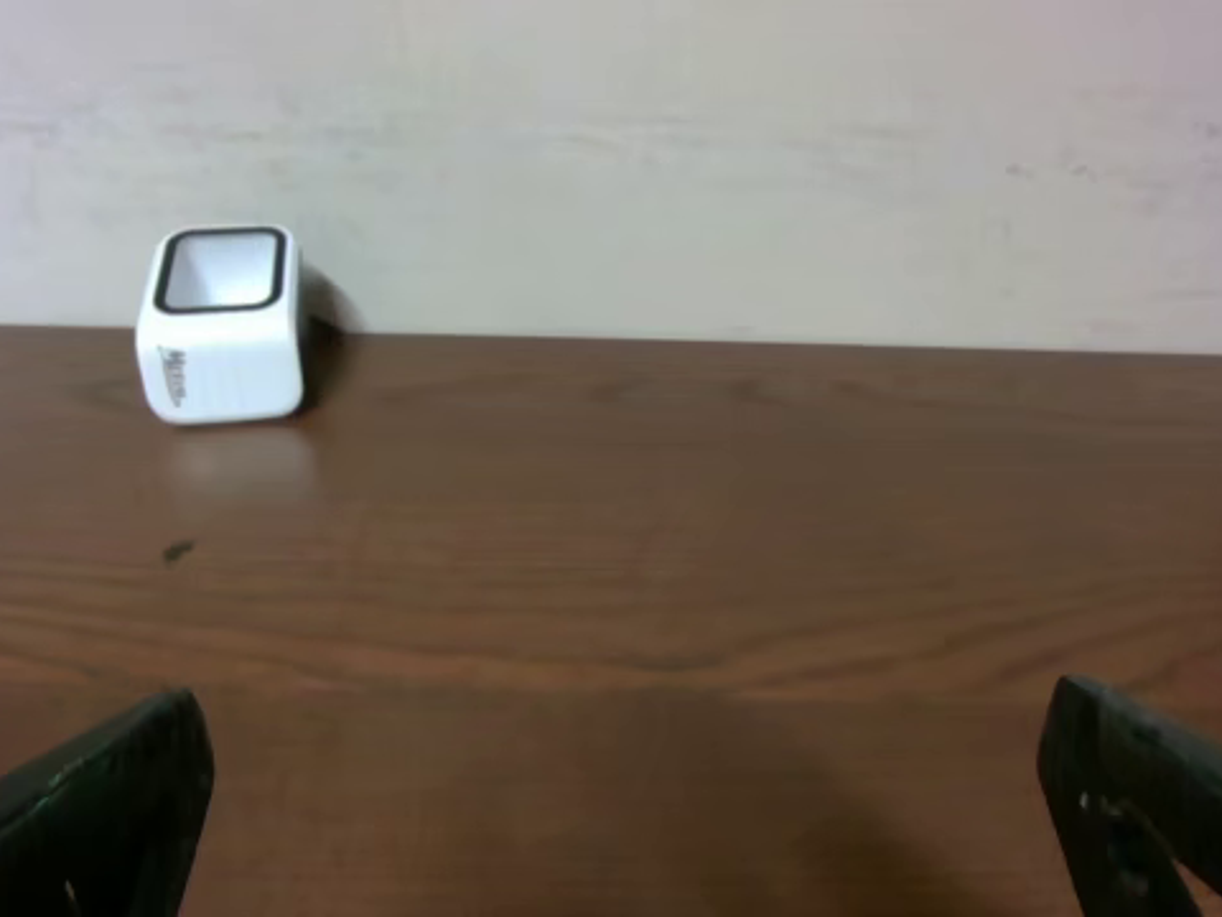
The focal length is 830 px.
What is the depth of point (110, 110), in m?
0.539
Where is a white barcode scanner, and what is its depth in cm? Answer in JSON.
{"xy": [220, 319], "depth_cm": 46.8}
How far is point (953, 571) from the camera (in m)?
0.383
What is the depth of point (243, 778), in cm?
28.1
